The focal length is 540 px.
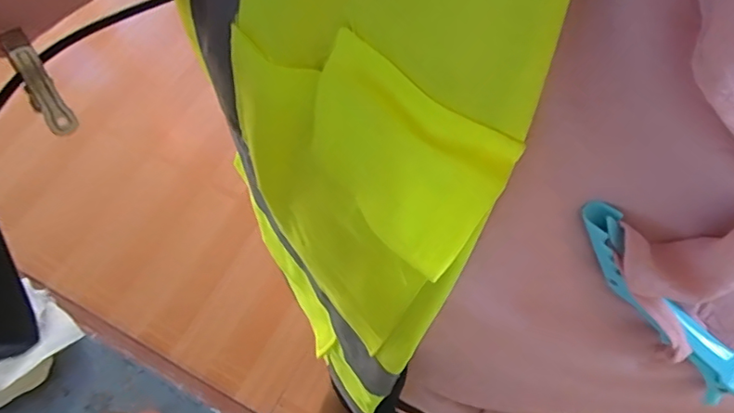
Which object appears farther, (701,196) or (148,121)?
(148,121)

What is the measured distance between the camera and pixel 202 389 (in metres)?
1.340

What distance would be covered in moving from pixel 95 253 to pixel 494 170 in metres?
1.507

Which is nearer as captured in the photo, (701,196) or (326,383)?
(701,196)

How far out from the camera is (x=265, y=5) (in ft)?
0.570

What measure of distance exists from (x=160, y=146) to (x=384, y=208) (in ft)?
5.056

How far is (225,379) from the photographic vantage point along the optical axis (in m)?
1.361

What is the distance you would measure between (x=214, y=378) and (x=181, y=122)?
746 mm

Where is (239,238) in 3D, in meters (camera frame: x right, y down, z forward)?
(-0.357, 0.089, 1.531)

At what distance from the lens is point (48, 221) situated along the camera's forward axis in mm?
1436

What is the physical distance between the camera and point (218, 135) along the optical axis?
1.683 m

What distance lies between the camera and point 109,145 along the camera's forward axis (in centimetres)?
150.4

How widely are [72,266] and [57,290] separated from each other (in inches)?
2.68

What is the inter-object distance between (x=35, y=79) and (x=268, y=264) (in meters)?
1.277

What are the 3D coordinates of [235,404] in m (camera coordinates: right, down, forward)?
(-0.318, 0.478, 1.309)

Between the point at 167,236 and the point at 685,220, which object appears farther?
the point at 167,236

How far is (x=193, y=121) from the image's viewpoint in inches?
64.94

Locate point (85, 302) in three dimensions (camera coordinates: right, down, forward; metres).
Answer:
(-0.716, 0.244, 1.400)

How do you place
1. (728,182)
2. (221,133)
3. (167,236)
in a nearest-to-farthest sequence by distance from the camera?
(728,182), (167,236), (221,133)

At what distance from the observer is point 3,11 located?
0.235 meters

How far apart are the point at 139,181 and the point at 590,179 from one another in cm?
153.9

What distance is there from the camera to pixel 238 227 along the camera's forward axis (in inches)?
60.85

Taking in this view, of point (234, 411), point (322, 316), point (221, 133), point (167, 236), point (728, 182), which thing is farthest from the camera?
point (221, 133)
